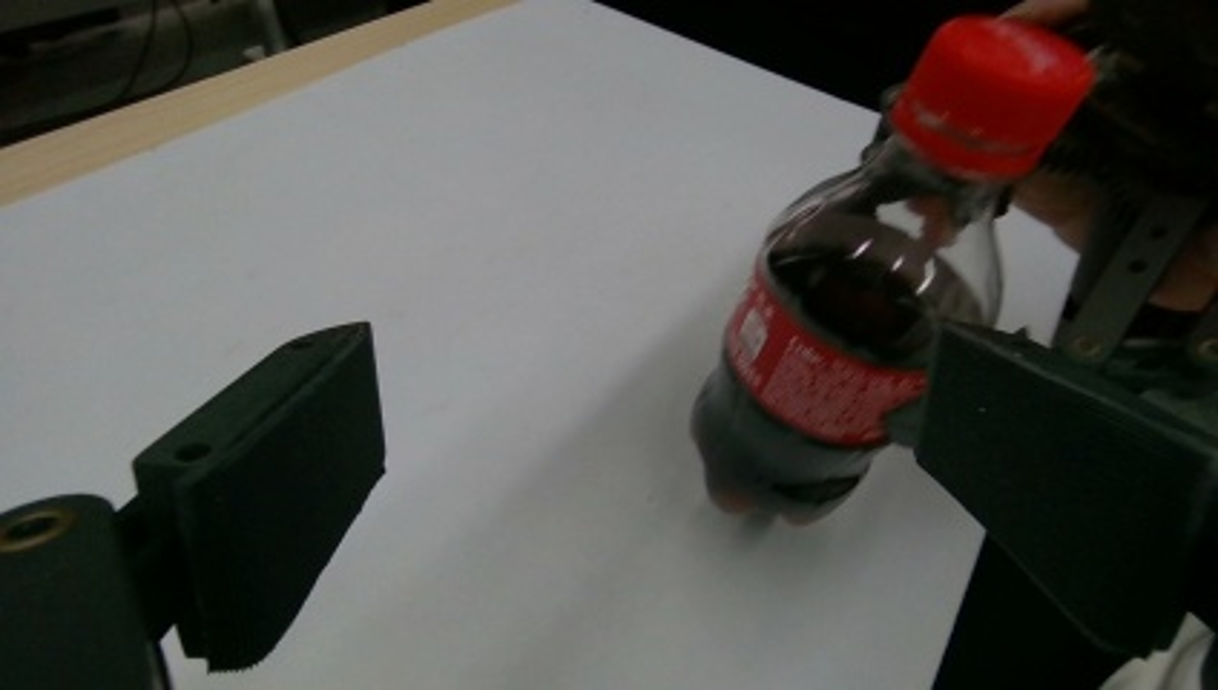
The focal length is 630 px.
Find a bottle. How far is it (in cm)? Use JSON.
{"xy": [877, 260], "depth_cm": 14.9}
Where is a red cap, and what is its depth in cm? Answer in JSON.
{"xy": [992, 96], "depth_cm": 11.3}
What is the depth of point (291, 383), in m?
0.077
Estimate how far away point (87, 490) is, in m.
0.239
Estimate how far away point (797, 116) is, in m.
0.478
